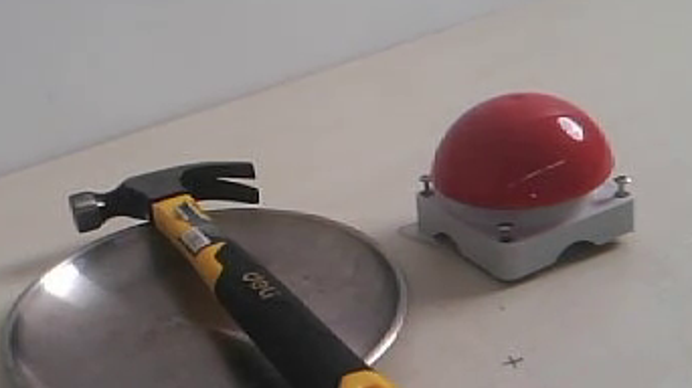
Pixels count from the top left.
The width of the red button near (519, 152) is 0.086 meters.
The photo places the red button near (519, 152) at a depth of 0.507 meters.
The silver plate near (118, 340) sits 0.511 meters from the camera.
